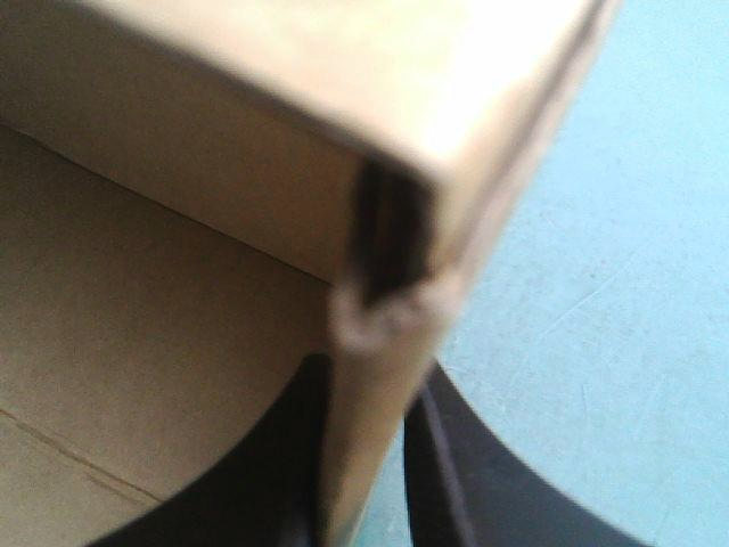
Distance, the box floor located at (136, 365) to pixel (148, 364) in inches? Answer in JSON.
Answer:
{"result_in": 0.2}
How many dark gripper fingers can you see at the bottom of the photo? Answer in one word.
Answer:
Two
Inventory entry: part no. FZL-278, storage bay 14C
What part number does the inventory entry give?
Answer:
FZL-278
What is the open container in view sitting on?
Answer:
a light blue surface
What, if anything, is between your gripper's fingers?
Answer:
The edge of a cardboard box is between your fingers.
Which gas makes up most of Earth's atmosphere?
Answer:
nitrogen
